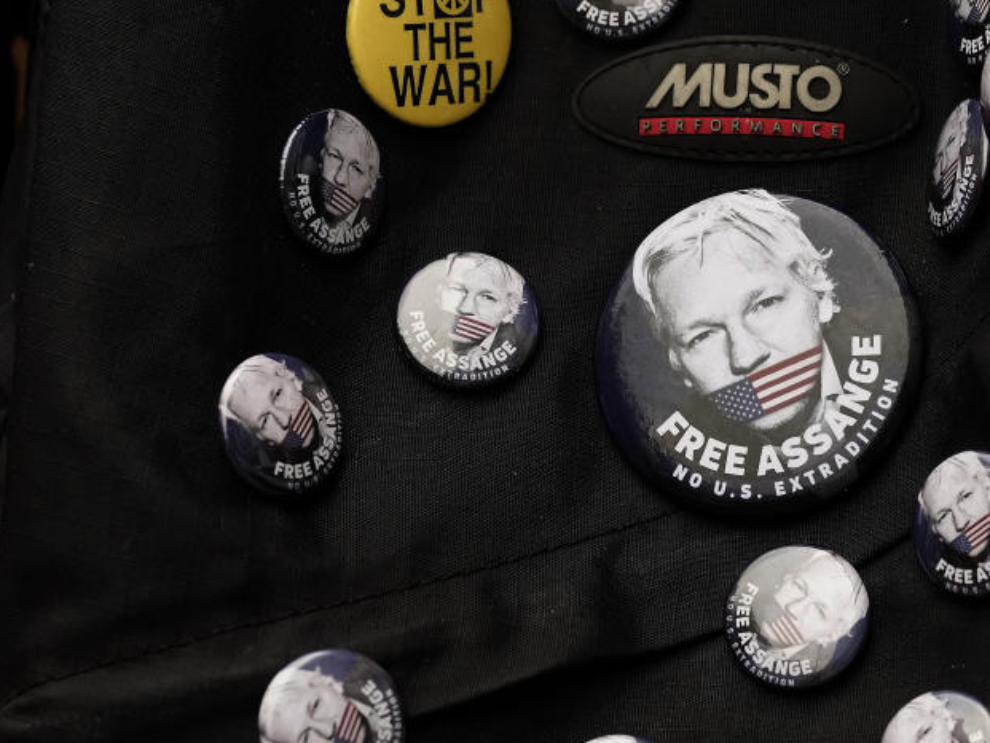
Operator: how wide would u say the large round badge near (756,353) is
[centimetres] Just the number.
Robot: 5.7
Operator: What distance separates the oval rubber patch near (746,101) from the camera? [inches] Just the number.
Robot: 18.4
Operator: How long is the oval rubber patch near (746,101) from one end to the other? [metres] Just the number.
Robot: 0.062
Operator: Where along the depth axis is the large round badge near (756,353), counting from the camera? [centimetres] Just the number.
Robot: 45.5
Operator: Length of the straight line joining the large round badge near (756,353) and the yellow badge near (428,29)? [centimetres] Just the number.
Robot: 8.4
